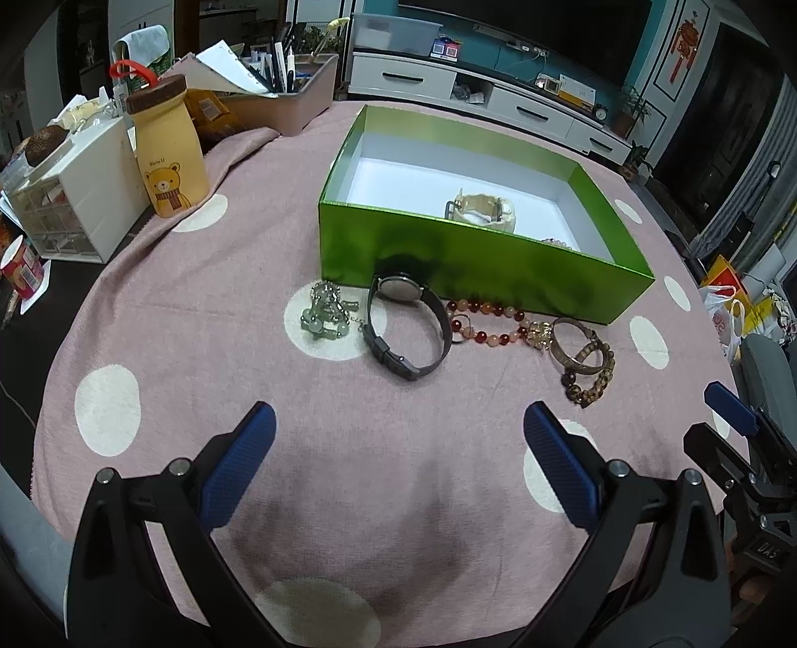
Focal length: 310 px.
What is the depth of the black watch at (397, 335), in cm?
21.2
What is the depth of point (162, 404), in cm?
15.0
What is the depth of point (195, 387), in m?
0.162
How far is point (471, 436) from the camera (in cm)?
17.9
